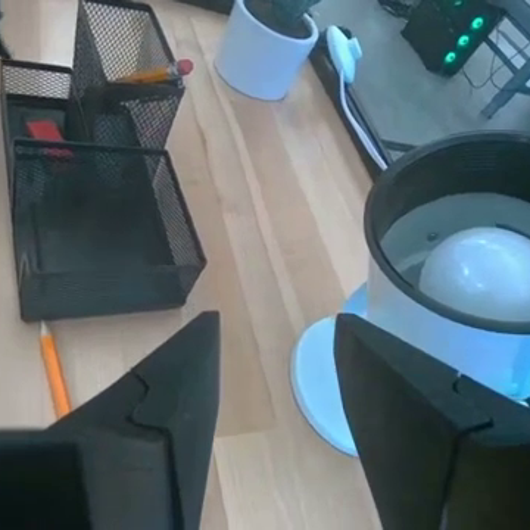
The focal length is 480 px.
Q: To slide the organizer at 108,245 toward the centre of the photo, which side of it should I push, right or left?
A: left
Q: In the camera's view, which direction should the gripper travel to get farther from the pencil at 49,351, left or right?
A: right
